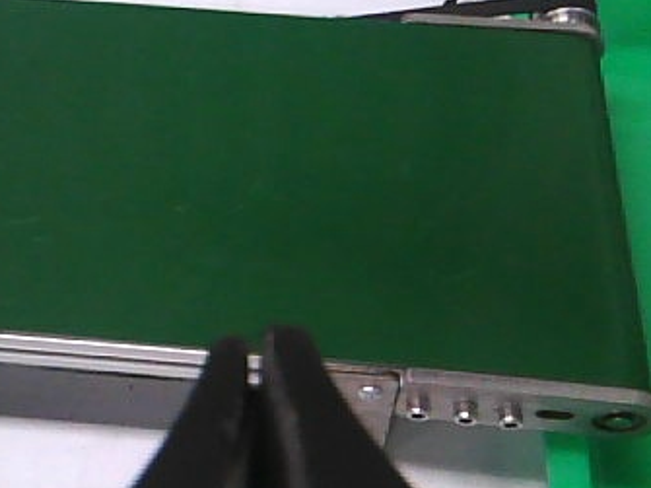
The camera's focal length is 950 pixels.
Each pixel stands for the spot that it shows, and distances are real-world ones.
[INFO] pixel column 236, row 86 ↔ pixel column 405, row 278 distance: 10.1 centimeters.
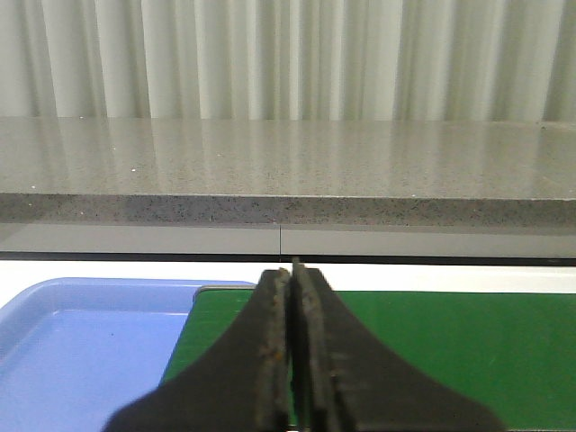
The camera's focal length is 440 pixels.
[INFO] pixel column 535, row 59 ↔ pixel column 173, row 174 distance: 86.8 centimeters.
